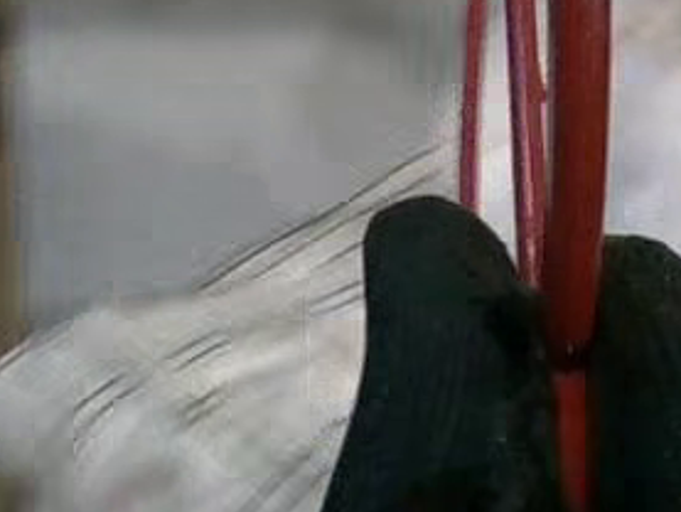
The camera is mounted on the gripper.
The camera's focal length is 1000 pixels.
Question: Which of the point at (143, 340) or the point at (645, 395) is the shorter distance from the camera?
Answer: point at (645, 395)

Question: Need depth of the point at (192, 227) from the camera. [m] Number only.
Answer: 0.374

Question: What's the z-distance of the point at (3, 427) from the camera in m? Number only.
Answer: 0.276

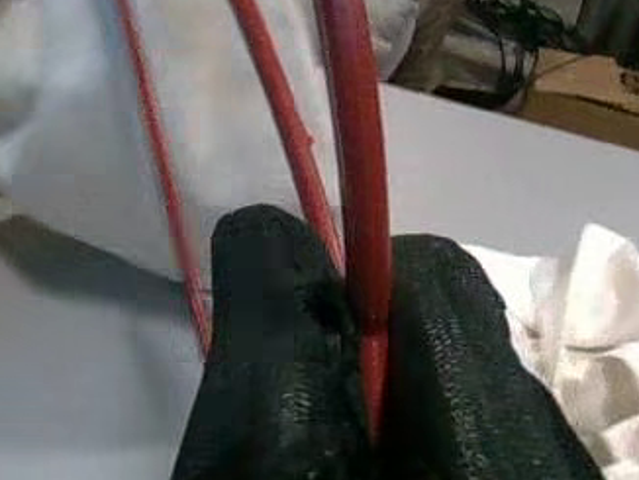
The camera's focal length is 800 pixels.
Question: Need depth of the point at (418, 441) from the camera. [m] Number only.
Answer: 0.064

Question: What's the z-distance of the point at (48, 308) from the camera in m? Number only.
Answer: 0.356

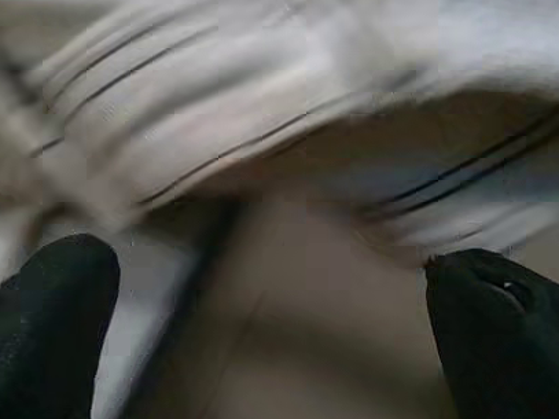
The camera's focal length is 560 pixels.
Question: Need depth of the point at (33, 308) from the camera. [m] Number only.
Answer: 0.070

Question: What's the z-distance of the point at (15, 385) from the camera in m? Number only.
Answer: 0.059

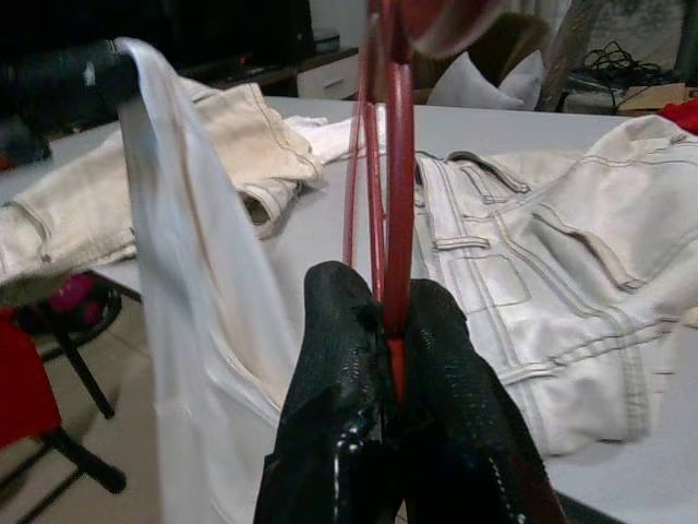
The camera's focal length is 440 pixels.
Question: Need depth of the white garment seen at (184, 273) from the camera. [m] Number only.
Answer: 0.248

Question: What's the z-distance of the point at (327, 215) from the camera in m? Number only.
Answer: 0.522

